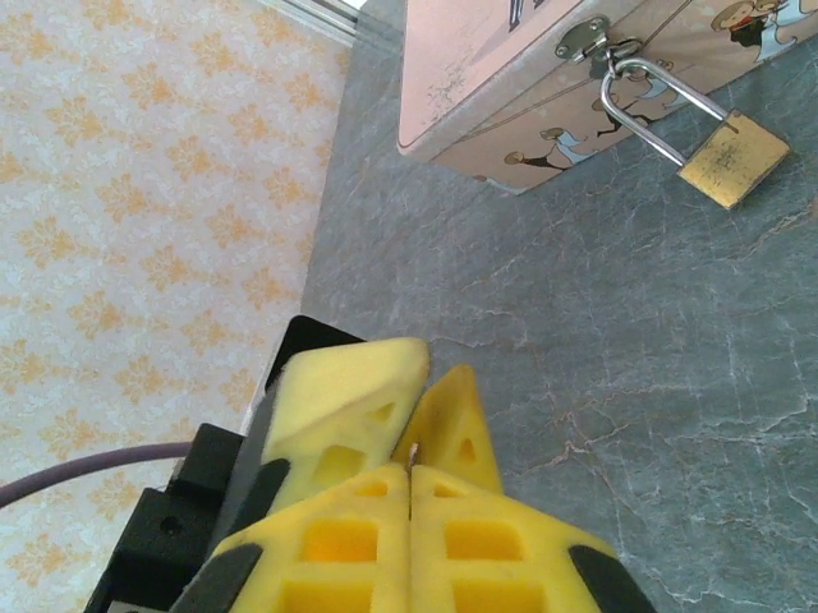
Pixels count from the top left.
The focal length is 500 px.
Q1. What does the padlock measure lengthwise?
A. 3 cm B. 15 cm C. 7 cm
A1. C.

